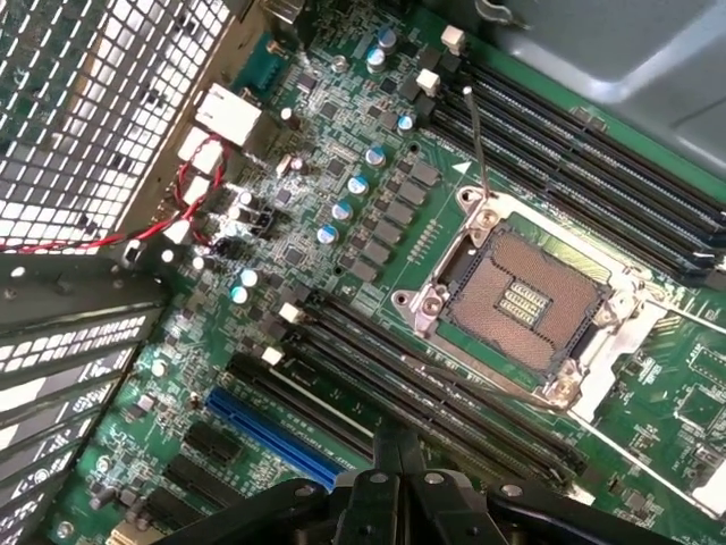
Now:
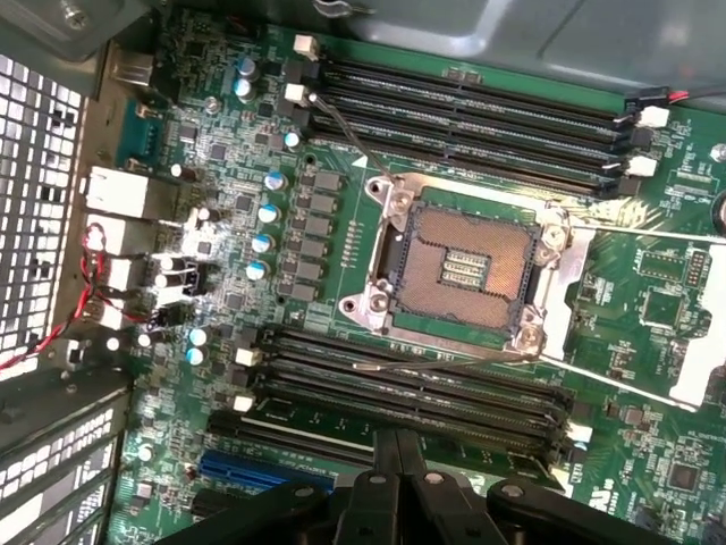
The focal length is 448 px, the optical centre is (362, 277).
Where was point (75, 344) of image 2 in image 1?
[136, 243]
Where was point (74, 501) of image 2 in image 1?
[79, 391]
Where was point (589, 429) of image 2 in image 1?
[591, 497]
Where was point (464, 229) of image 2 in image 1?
[537, 266]
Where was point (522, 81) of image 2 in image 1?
[645, 144]
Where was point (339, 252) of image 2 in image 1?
[410, 245]
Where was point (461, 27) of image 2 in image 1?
[607, 72]
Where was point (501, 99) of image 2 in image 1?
[619, 154]
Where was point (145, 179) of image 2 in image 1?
[258, 113]
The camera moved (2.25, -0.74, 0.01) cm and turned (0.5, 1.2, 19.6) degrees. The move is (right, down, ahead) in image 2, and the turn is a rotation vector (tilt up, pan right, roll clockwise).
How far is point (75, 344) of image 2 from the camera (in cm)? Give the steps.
Same point in image 1: (136, 243)
Lens distortion: small
Corrected for the turn = (136, 243) rotated by (-0.5, -1.2, -19.6) degrees = (127, 327)
Disparity in x = 127 - 75 = 52 px
Pixels from centre = 127 - 362 = -235 px
Depth = (focal length * move right - pixels from centre * move ahead) / disparity = (448 * 2.25 - (-235) * 0.01) / 52 = (1008 - (-2.35)) / 52 = 1010.35 / 52 = 19.4 cm
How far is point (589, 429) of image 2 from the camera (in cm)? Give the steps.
Same point in image 1: (591, 497)
Lens distortion: small
Corrected for the turn = (591, 497) rotated by (-0.5, -1.2, -19.6) degrees = (641, 412)
Disparity in x = 641 - 589 = 52 px
Pixels from centre = 641 - 362 = 279 px
Depth = (focal length * move right - pixels from centre * move ahead) / disparity = (448 * 2.25 - 279 * 0.01) / 52 = (1008 - 2.79) / 52 = 1005.21 / 52 = 19.3 cm
